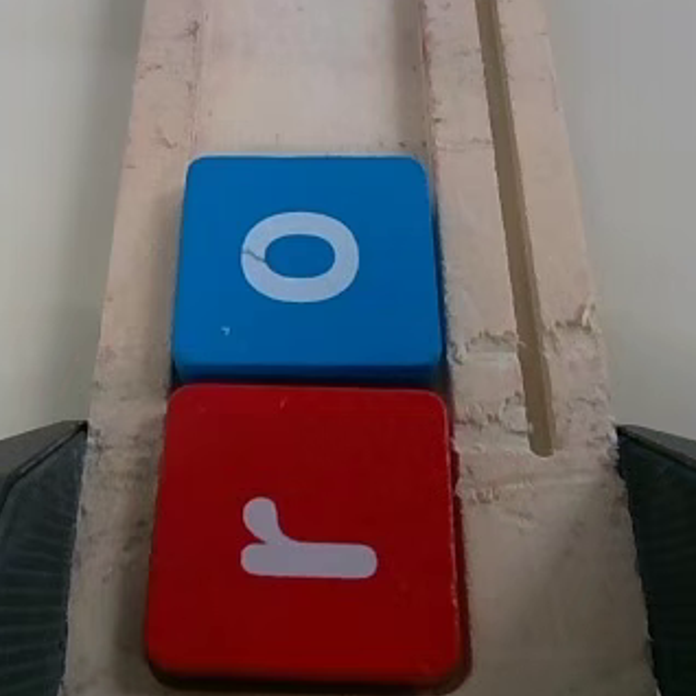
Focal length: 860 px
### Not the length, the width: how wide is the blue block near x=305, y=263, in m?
0.031 m

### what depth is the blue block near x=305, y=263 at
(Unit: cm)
10.4 cm

